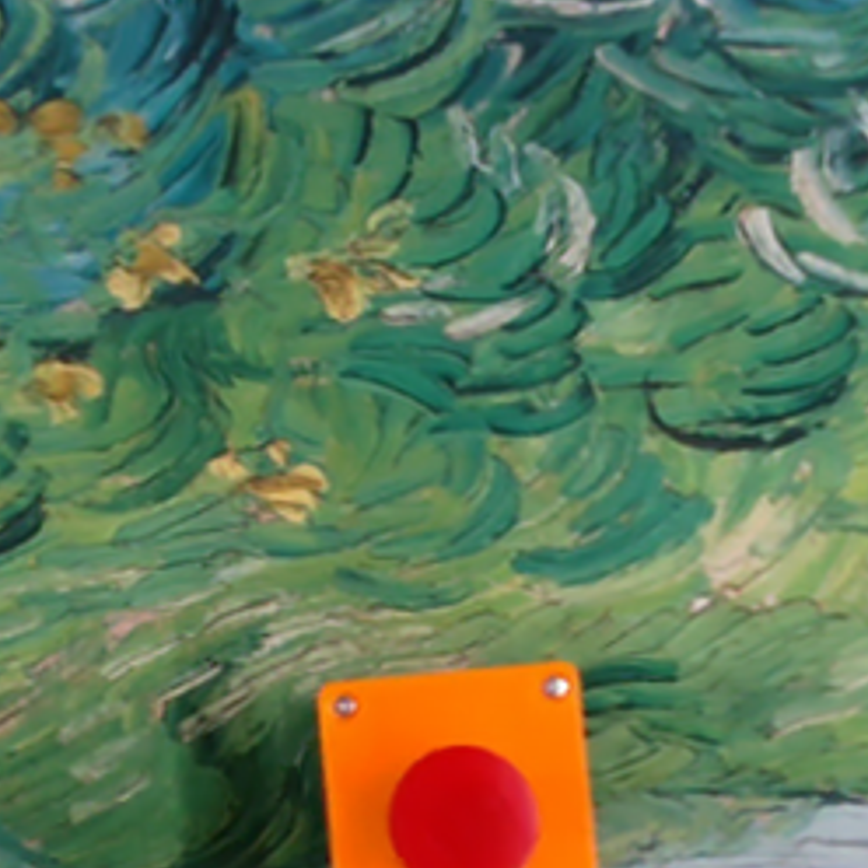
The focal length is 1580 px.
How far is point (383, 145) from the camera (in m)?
0.508
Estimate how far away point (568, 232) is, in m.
0.507
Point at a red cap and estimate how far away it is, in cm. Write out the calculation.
Location: (463, 806)
Opposite edges: (390, 820), (537, 820)
Span in the image = 537 − 390 = 147 px
True span ≈ 3.8 cm
Distance from the camera = focal length × true span / span in the image = 1580 × 3.8 / 147 = 40.8 cm
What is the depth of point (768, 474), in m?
0.502
